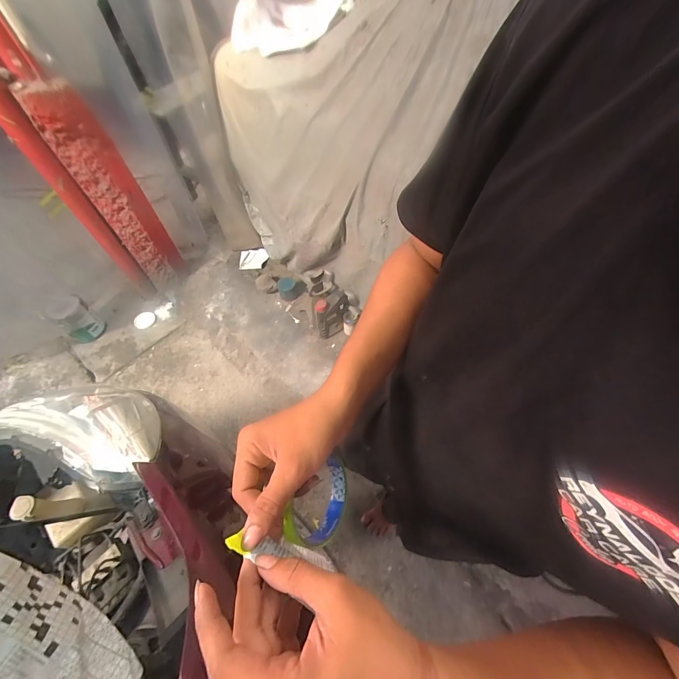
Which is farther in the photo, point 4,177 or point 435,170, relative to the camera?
point 4,177

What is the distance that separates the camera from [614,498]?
0.609 ft

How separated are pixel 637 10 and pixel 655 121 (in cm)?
5.3

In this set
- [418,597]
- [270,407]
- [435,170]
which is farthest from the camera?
[270,407]

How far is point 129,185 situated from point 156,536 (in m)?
1.418

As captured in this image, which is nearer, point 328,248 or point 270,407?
point 328,248

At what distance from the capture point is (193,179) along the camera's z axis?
2055 mm

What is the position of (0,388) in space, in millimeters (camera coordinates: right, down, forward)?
(-1652, 237, 1578)

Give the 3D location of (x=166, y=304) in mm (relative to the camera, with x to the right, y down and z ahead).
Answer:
(-990, -198, 1848)

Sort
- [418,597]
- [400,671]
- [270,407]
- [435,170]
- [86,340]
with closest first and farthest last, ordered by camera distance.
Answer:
1. [400,671]
2. [435,170]
3. [418,597]
4. [270,407]
5. [86,340]

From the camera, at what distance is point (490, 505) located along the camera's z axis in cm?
31.4

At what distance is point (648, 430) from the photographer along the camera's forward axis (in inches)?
6.47

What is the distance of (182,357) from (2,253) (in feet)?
2.695

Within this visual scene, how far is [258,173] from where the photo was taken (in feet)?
4.789

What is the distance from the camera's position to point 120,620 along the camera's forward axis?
0.497 meters

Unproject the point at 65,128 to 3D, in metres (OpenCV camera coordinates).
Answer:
(-0.940, -0.722, 1.108)

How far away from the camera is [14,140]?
109.2 centimetres

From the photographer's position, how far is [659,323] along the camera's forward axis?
0.497 ft

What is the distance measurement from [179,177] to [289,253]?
1.023 m

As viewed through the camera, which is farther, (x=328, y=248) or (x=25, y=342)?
(x=25, y=342)

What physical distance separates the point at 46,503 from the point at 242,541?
2.296 ft

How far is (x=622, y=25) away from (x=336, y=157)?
1171 mm

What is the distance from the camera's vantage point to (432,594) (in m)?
1.164
